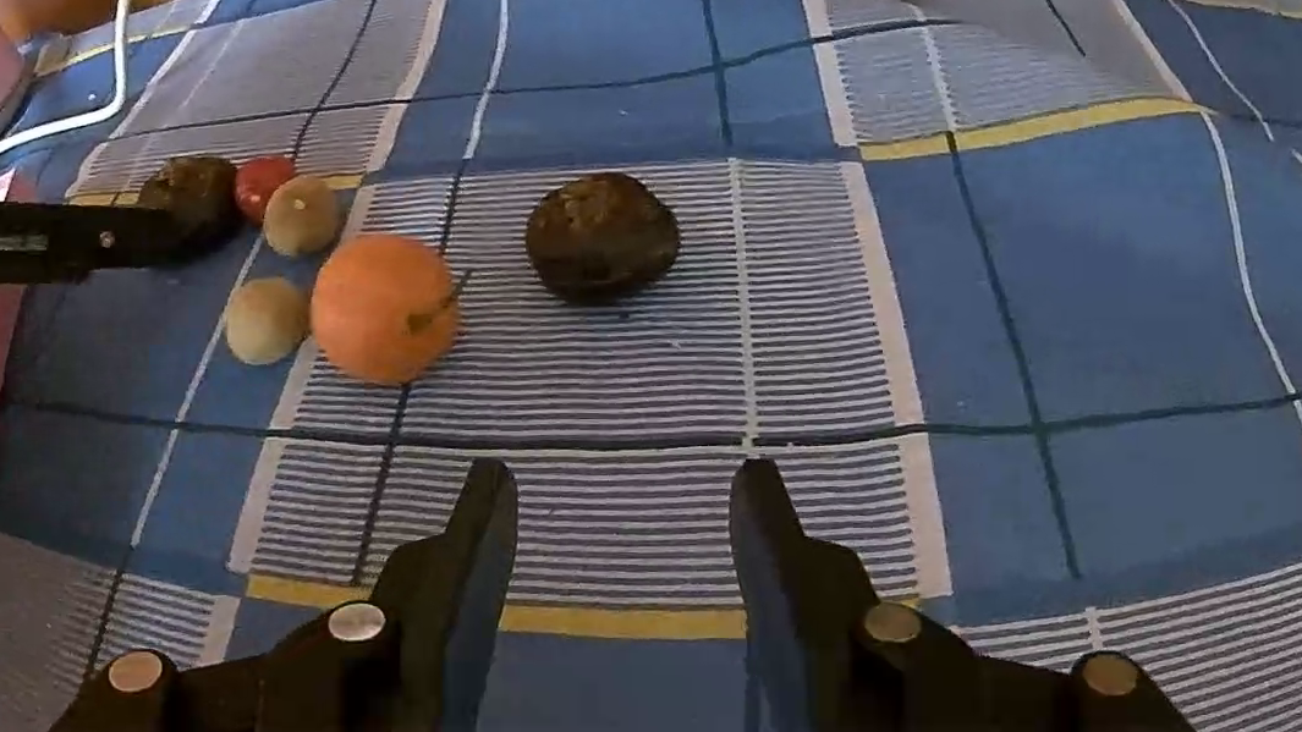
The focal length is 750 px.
Not the length, the width: how wide is the dark wrinkled fruit at (x=600, y=238), in mm? Roughly is fine. Leave out the unit.
40
The red fruit at (x=268, y=172) is how far from the dark wrinkled fruit at (x=600, y=238), in mm? Roughly is fine. Leave out the unit.
132
distance from camera to the dark wrinkled fruit at (x=600, y=238), in mm? Roughly is fine. Leave out the unit.
205
Next: the blue checked cloth at (x=1116, y=289) or the red fruit at (x=268, y=172), which is closer to the camera?
blue checked cloth
